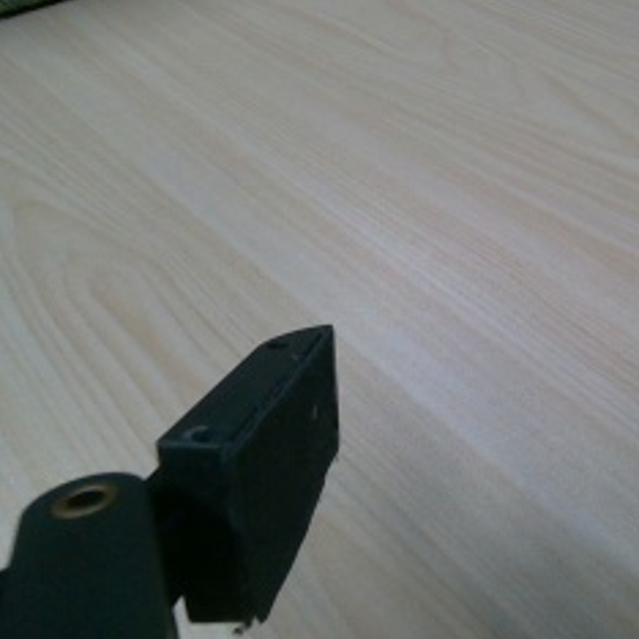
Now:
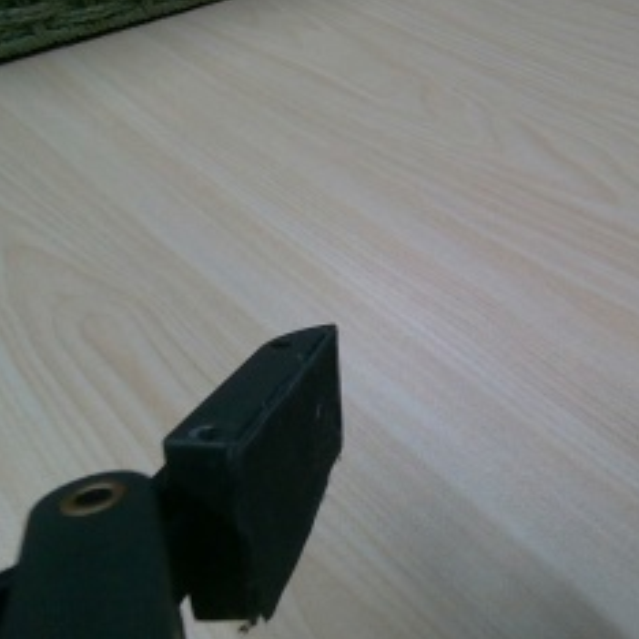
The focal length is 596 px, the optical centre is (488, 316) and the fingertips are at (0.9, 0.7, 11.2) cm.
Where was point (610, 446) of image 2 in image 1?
out of view
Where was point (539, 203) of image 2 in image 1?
[567, 159]
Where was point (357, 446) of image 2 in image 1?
[378, 410]
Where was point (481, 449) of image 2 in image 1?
[508, 413]
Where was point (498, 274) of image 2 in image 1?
[525, 232]
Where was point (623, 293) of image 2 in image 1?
out of view
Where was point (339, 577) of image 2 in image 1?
[360, 545]
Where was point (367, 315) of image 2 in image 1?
[387, 274]
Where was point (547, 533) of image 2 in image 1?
[579, 502]
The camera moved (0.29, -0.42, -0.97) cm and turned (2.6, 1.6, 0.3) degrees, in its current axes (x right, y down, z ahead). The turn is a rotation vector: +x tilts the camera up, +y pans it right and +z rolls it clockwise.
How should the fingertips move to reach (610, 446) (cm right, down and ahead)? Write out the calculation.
Match in image 1: out of view, so can't triangulate
Depth by eye ~ 16.3 cm
Right of the camera = (x - centre x) * depth / focal length = (610 - 488) * 16.3 / 596 = 3.3 cm
Down from the camera = (y - centre y) * depth / focal length = (446 - 316) * 16.3 / 596 = 3.6 cm
Offset = (right, down, depth) - fingertips = (3.3, 3.6, 16.3) - (0.9, 0.7, 11.2) = (2.4, 2.9, 5.1) cm
Would the fingertips close on that exact spot? no
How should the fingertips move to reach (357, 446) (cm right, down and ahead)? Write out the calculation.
Match in image 1: (378, 410)
Lens distortion: small
Corrected for the turn = (378, 410) rotated by (-2.6, -1.6, -0.3) degrees = (360, 439)
Parallax in y = 439 - 446 = -7 px, too small to triangulate
Depth by eye ~ 16.1 cm
Right of the camera = (x - centre x) * depth / focal length = (357 - 488) * 16.1 / 596 = -3.5 cm
Down from the camera = (y - centre y) * depth / focal length = (446 - 316) * 16.1 / 596 = 3.5 cm
Offset = (right, down, depth) - fingertips = (-3.5, 3.5, 16.1) - (0.9, 0.7, 11.2) = (-4.4, 2.8, 4.9) cm
Would the fingertips close on that exact spot? no
